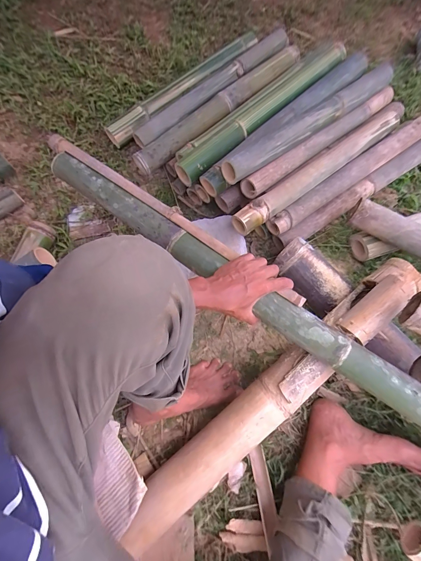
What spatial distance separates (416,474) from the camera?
0.568m

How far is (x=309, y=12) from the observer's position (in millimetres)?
1092

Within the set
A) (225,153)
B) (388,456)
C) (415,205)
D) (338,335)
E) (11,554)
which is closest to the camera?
(11,554)

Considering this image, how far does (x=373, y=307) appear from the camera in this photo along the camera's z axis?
54.1cm

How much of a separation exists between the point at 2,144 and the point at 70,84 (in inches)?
11.03

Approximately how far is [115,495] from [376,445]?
0.499 metres

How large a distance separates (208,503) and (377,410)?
0.406m

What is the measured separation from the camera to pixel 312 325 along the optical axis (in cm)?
49.9

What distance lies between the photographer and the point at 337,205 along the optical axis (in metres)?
0.767

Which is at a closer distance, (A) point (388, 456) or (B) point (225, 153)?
(A) point (388, 456)

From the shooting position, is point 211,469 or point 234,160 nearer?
point 211,469

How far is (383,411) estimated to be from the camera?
0.624 meters

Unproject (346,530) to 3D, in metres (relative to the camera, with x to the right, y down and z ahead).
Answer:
(0.230, 0.425, 0.484)

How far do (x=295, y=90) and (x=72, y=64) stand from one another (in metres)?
0.735

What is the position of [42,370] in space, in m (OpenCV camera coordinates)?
(-0.139, 0.074, 0.236)

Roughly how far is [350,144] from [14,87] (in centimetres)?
105.4

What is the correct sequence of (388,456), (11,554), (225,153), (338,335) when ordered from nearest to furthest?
(11,554)
(338,335)
(388,456)
(225,153)

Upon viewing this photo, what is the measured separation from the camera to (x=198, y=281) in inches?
18.99

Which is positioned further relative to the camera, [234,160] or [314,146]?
[314,146]

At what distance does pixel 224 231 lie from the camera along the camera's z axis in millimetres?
714

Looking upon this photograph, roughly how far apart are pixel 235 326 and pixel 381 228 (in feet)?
1.369

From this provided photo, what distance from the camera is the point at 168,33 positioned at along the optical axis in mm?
1025

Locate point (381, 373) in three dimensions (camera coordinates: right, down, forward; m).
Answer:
(0.286, 0.156, 0.476)
